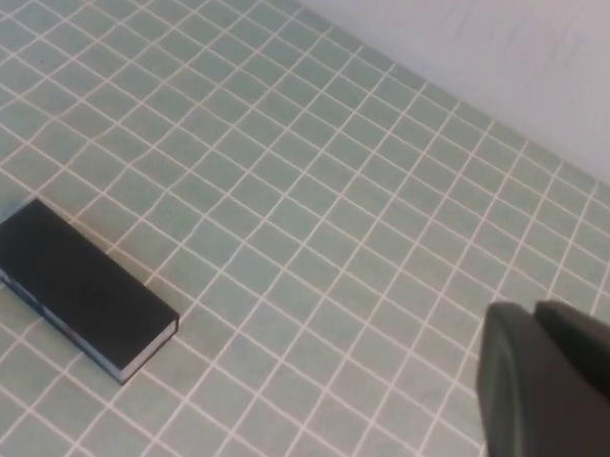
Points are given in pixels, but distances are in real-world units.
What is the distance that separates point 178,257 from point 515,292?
348mm

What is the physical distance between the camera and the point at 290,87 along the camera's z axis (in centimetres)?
76.2

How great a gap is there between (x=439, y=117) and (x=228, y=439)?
46.8 centimetres

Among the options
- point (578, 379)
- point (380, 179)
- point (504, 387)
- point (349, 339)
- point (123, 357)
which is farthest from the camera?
point (380, 179)

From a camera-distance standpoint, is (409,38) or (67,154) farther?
(409,38)

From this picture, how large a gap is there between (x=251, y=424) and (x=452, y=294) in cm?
24.7

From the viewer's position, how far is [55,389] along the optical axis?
0.517 m

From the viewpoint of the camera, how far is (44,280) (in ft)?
1.732

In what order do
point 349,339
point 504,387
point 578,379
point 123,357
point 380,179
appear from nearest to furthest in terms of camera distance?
point 578,379 → point 504,387 → point 123,357 → point 349,339 → point 380,179

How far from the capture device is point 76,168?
64.4 cm

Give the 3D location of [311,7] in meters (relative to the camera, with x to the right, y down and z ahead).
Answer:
(0.008, -0.293, 0.833)

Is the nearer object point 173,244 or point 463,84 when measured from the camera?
point 173,244

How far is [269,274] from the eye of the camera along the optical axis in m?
0.615

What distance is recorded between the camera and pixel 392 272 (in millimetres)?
643

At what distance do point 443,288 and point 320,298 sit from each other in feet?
0.431

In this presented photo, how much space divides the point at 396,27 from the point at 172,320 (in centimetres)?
46.9

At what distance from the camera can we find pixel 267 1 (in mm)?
838

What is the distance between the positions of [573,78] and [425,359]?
0.353m

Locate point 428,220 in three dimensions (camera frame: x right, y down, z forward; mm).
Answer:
(136, -8, 687)

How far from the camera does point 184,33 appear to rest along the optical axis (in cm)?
78.0

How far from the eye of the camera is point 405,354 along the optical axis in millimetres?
593

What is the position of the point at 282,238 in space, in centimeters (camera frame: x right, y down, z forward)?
(-2.3, 1.0, 64.2)

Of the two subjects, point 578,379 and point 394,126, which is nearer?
point 578,379
